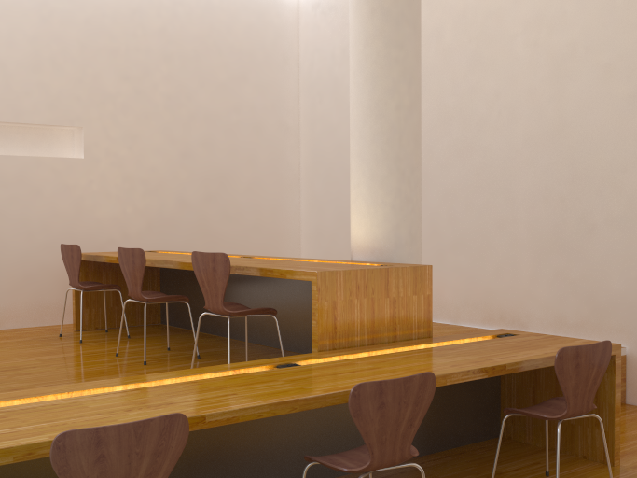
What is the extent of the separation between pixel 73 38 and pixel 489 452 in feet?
15.7

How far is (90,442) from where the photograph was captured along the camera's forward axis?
2.12 metres

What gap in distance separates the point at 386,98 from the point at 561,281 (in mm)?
2021

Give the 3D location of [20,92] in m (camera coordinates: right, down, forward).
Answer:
(-2.38, -1.16, 6.66)

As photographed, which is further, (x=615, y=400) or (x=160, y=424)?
(x=615, y=400)

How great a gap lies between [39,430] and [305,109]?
610 centimetres

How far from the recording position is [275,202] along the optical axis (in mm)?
8145

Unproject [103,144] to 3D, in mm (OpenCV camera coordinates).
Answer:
(-1825, -804, 7080)

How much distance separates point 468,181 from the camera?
651cm

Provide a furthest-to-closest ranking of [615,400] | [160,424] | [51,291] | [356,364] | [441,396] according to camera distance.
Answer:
1. [51,291]
2. [441,396]
3. [615,400]
4. [356,364]
5. [160,424]

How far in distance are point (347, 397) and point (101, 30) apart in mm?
5062

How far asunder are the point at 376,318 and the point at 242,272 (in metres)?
0.79

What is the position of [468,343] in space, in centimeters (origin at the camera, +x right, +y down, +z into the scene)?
(75, 52, 412)

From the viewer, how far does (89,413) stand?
2679mm

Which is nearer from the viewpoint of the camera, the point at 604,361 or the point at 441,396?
the point at 604,361

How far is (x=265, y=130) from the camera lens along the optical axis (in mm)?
8063

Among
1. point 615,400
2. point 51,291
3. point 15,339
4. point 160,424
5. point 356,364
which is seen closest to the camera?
point 160,424

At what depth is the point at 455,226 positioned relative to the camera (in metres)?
6.63

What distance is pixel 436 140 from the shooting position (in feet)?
22.3

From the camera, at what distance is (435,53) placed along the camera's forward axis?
6781 mm

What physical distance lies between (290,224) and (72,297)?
231cm

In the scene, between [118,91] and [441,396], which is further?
[118,91]

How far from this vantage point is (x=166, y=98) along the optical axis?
7427mm
